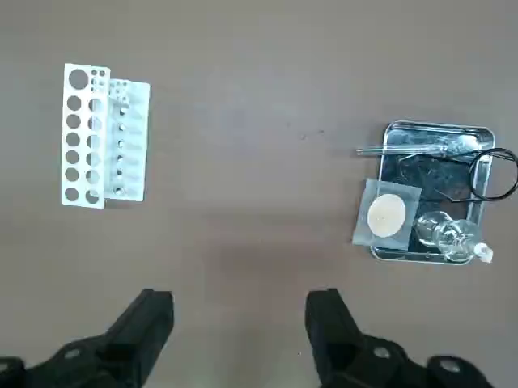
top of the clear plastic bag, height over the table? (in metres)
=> 0.03
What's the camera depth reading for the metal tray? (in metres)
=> 0.59
